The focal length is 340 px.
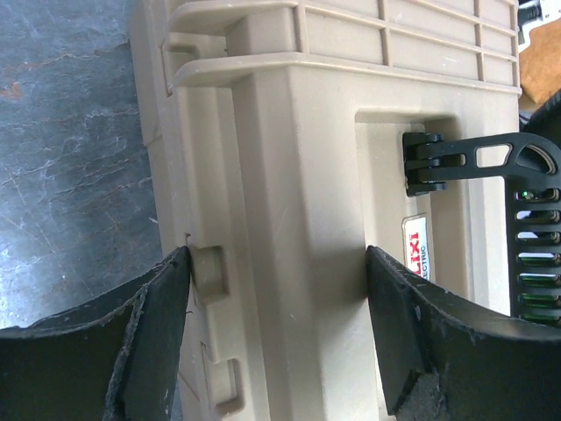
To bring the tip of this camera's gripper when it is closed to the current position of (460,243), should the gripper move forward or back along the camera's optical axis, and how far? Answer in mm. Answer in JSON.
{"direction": "forward", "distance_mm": 57}

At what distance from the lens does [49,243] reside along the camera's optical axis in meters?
0.259

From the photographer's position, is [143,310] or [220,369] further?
[220,369]

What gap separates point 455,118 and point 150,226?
0.250 meters

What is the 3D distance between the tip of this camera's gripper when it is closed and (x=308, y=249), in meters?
0.029

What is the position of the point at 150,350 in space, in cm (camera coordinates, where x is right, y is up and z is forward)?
(-3.5, -3.6, 8.8)

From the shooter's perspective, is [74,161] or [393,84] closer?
[393,84]

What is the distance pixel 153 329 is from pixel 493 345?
0.078 meters

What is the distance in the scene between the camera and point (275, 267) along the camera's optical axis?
123 millimetres

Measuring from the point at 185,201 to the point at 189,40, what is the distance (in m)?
0.058

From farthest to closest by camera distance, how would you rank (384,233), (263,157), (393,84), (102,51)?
(102,51) > (384,233) > (393,84) > (263,157)

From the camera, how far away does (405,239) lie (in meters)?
0.198

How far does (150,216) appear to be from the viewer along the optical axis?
0.302 meters

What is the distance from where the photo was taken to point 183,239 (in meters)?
0.139

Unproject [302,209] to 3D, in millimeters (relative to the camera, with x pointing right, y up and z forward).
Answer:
(6, 1, 121)

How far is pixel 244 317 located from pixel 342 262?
4.4 cm

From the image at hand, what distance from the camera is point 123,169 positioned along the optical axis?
0.946 feet

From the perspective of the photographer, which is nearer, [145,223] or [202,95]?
[202,95]

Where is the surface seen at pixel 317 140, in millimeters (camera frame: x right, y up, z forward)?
(11, 25, 124)

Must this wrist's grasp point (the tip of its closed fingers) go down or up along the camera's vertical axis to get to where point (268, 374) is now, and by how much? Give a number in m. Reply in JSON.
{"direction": "down", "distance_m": 0.045}

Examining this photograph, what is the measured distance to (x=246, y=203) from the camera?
0.130 metres

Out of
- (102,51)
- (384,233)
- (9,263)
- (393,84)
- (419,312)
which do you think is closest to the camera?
(419,312)

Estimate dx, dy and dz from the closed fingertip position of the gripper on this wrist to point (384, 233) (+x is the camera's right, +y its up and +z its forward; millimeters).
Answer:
(56, 7, 39)

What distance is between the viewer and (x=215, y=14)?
0.115 metres

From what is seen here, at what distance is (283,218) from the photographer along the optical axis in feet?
0.398

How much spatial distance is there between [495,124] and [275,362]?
0.645ft

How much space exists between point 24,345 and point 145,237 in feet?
0.882
